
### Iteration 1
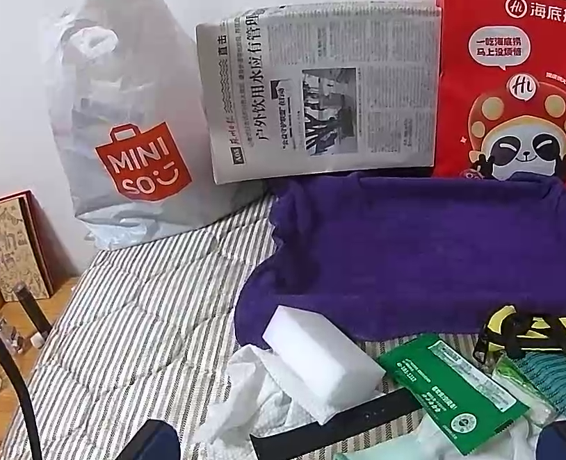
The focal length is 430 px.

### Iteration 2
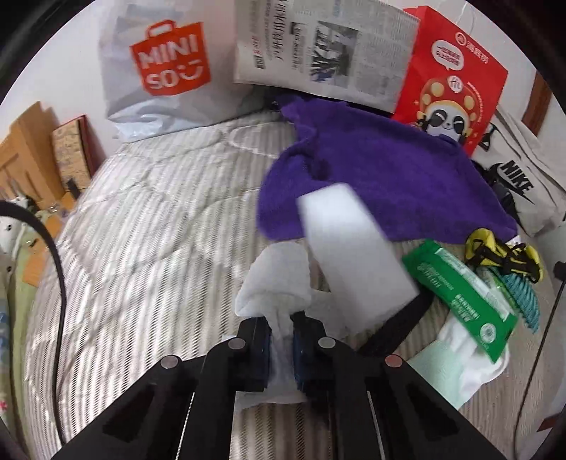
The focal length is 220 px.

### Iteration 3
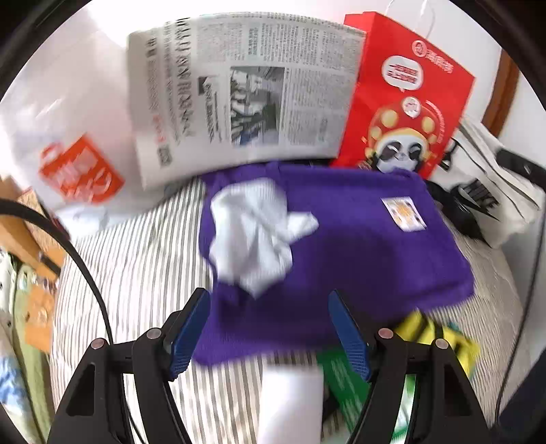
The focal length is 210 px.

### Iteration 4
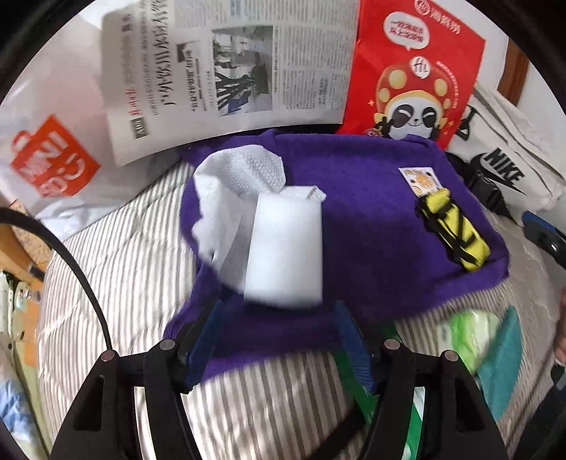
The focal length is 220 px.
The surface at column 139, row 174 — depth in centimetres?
20.8 cm
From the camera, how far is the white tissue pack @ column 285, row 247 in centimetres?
14.5 cm
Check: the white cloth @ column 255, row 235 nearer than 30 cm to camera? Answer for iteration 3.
yep
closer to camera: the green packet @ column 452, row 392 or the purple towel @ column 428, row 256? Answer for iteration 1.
the green packet
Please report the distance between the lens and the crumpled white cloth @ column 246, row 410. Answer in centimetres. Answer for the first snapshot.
28.9 cm
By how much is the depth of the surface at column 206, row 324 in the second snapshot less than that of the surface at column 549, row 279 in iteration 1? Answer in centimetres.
23.7 cm
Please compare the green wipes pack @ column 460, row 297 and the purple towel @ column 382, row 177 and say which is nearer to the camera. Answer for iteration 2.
the green wipes pack
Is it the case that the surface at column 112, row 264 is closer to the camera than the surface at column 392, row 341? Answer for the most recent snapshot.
nope
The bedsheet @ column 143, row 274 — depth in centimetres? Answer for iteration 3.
21.5 cm
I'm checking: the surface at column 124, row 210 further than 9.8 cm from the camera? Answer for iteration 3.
yep
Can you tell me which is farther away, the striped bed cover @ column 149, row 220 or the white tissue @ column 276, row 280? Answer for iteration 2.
the striped bed cover
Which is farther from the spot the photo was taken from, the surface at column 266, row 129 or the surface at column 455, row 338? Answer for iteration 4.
the surface at column 266, row 129
